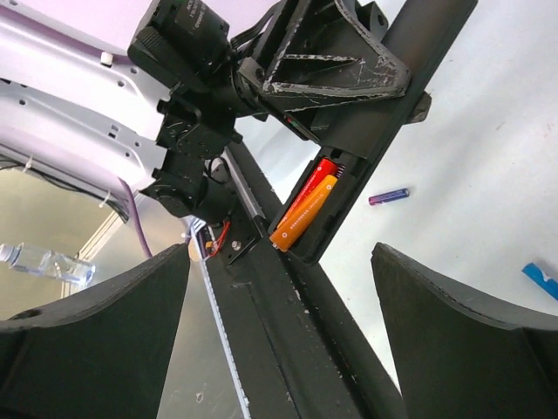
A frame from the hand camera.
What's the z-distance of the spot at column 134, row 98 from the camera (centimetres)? Somewhere near 30.1 centimetres.
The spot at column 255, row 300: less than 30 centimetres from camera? No.
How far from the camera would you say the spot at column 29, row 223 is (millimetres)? It's about 1339 millimetres away.
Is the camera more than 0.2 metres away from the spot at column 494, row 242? Yes.
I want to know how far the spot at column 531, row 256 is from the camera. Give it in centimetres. It's 27.4 centimetres away.
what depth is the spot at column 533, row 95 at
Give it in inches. It's 12.7 inches away.
